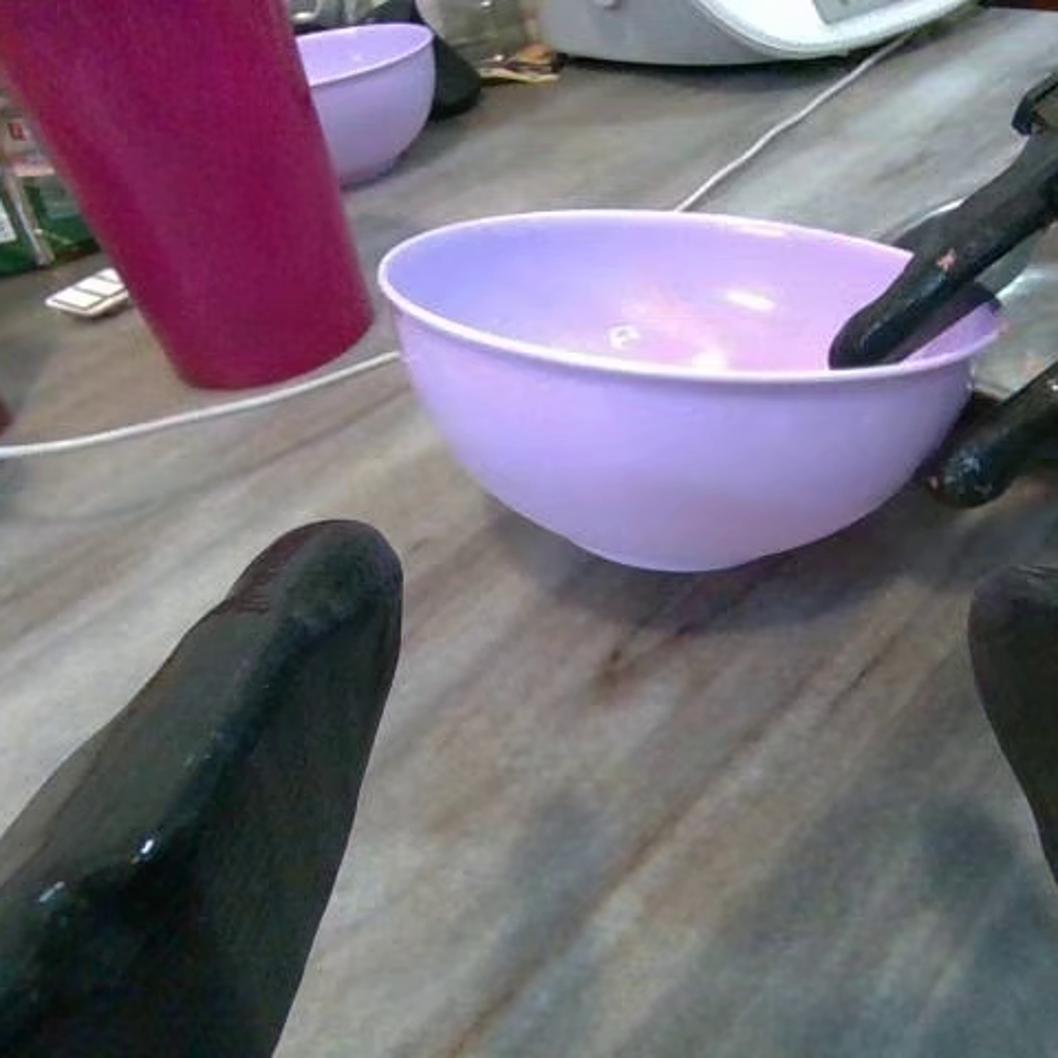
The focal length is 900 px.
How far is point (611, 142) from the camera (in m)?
0.503
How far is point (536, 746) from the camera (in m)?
0.197
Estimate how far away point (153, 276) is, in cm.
31.8
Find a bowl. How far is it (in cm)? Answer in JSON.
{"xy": [549, 351], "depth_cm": 16.8}
